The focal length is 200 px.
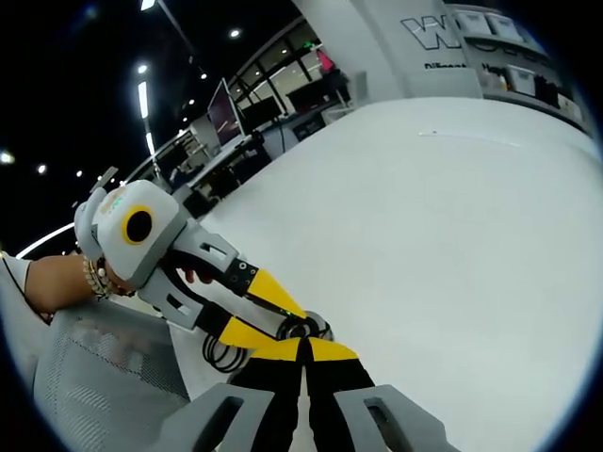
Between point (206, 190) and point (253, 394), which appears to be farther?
point (206, 190)

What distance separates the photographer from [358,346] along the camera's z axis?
126 millimetres

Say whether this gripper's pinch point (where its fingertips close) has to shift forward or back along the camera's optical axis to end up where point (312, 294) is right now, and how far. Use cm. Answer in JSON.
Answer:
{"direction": "forward", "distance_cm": 5.4}

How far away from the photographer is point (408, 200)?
0.691 feet

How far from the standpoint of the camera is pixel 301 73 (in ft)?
8.19

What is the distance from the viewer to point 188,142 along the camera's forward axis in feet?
12.88

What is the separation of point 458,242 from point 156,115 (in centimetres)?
496.8

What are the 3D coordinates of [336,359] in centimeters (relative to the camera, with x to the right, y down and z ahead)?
(1.4, 5.3, 7.6)

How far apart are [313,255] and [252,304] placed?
0.281 ft

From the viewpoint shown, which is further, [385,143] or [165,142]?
[165,142]

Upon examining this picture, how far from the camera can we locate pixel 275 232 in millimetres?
287

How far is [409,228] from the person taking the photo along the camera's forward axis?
182mm

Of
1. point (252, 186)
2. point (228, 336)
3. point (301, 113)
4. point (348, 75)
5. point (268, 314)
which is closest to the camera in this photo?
point (228, 336)

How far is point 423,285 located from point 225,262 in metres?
0.16

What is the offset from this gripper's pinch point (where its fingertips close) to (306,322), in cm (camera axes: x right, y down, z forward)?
(-0.2, -0.2, 0.9)

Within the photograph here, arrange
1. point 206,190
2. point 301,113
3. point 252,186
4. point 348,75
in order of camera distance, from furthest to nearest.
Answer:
point 206,190, point 301,113, point 348,75, point 252,186

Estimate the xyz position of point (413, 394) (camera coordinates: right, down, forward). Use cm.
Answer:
(6.8, 9.7, 8.2)

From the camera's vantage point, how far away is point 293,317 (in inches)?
5.40

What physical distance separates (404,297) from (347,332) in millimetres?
52

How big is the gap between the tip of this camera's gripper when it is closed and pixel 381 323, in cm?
5.3

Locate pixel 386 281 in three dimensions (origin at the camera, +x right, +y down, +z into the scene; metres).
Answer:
(0.069, 0.035, 0.154)

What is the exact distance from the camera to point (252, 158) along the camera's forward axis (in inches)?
93.91

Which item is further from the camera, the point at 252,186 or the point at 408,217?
the point at 252,186

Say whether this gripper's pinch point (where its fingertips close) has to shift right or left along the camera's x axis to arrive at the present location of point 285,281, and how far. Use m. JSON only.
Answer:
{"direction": "left", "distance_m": 0.024}

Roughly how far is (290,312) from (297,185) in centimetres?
28.5

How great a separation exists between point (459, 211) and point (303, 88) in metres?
3.21

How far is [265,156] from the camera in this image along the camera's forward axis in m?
0.75
